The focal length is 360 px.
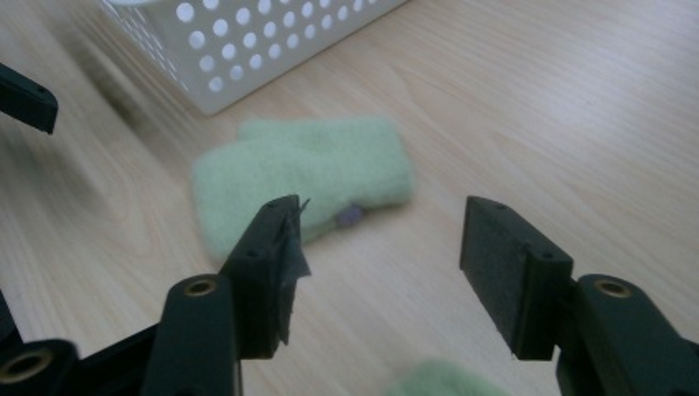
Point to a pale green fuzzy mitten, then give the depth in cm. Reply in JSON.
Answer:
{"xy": [314, 177], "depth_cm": 18.1}

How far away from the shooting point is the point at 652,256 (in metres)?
0.172

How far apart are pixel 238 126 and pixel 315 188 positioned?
3.42 inches

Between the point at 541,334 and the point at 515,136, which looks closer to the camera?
the point at 541,334

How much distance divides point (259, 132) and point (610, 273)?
193 millimetres

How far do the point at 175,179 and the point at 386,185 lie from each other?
0.124 metres

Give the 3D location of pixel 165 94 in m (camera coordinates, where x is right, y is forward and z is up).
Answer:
(-0.128, 0.250, 0.072)

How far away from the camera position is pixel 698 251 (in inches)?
6.79

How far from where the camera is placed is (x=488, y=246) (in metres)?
0.087

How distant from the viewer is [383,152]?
20.2 cm

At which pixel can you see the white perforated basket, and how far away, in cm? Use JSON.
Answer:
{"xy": [248, 42], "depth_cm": 21.5}

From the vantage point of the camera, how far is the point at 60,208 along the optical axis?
203 millimetres

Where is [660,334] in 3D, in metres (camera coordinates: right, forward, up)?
(0.048, 0.055, -0.021)

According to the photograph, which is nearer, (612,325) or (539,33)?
(612,325)

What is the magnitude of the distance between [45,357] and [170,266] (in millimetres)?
135

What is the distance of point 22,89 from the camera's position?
18.1 centimetres

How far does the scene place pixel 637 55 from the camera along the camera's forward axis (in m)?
0.248

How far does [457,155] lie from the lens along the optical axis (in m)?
0.210

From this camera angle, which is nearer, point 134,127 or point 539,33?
point 134,127
